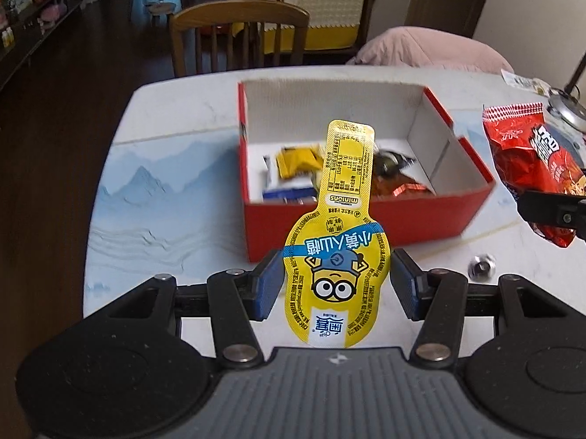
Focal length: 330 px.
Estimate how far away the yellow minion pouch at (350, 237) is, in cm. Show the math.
Actual size ≈ 4.7 cm
Edge pixels: (295, 223), (390, 248)
Size in the image = √((390 - 295)² + (248 - 223)²) = 98 px
Depth = focal length · actual size / size in the image = 330 · 4.7 / 98 = 15.8 cm
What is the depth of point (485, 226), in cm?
44.2
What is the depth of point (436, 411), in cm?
4.3
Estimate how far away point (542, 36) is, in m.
0.988
